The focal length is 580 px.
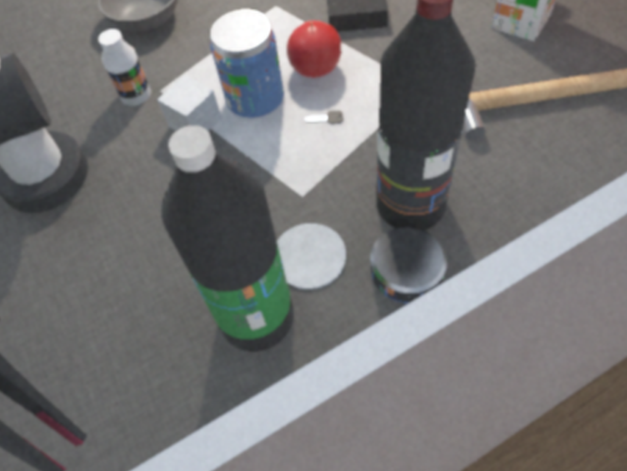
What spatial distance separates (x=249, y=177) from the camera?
465 mm

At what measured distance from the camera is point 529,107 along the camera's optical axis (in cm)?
80.7

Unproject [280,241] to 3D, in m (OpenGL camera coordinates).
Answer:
(-0.041, -0.007, -0.719)

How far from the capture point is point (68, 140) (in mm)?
792

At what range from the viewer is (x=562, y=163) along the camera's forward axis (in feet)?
2.474

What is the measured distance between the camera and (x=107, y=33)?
787 mm

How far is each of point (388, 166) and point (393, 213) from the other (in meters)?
0.084

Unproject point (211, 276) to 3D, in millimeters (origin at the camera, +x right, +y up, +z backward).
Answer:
(-87, -34, -495)

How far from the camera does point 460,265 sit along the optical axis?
2.264ft

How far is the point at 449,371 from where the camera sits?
40.1 centimetres

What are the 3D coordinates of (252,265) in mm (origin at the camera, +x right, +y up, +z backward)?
(-52, -25, -497)

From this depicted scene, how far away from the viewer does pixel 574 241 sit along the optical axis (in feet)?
1.072

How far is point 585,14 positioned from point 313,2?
16.84 inches

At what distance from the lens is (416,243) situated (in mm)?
669
